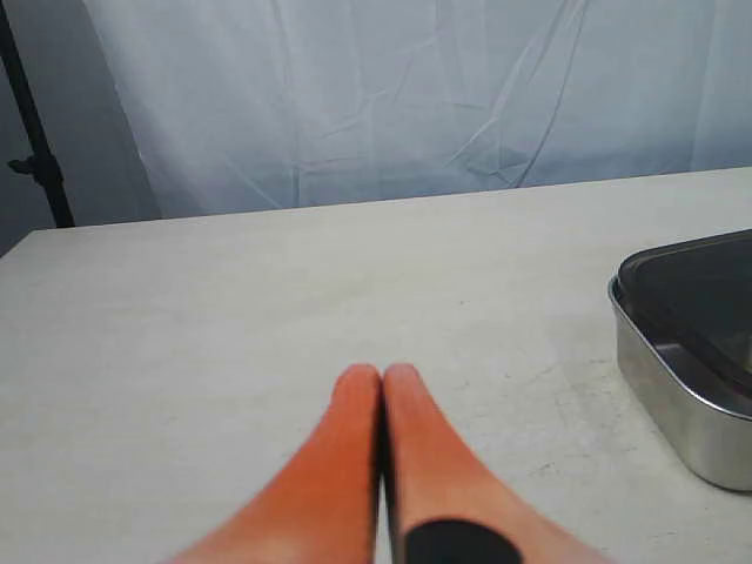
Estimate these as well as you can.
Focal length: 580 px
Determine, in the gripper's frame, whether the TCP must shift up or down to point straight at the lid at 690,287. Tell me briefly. It's down in the gripper's frame.
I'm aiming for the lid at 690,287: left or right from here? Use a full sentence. Aligning the TCP with the lid at 690,287 requires a shift to the right.
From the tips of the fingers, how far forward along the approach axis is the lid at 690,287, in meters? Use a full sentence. Only counting the approach direction, the lid at 690,287 is forward of the fingertip plane by 0.232 meters.
